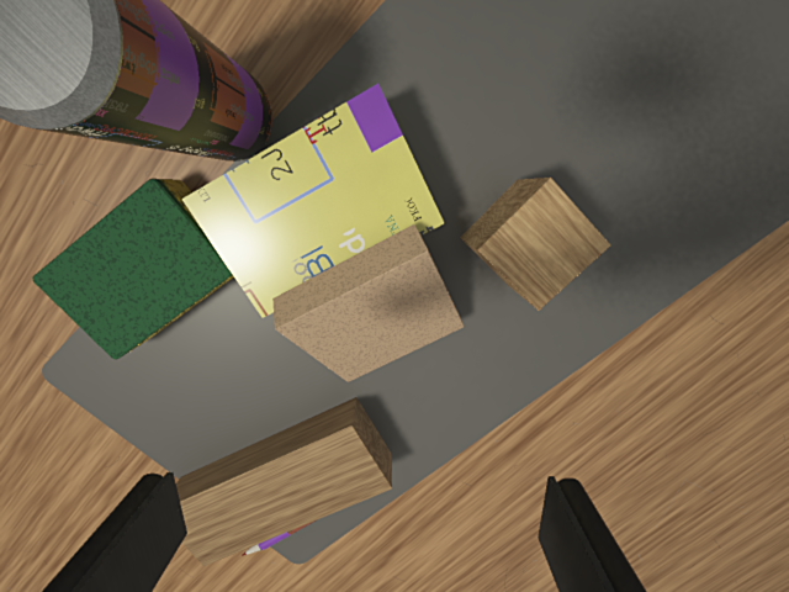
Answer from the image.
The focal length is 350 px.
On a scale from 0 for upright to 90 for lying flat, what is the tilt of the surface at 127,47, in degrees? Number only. 1
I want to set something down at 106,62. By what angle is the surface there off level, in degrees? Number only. 45
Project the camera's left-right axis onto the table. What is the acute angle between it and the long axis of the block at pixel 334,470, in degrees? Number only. 27
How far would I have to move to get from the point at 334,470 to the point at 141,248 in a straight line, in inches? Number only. 7.6
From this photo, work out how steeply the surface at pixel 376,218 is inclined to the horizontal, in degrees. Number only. 0
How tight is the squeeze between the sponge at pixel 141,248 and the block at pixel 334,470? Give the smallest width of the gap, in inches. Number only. 4.4
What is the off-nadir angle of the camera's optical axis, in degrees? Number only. 17
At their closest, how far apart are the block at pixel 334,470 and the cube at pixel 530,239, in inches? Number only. 5.5
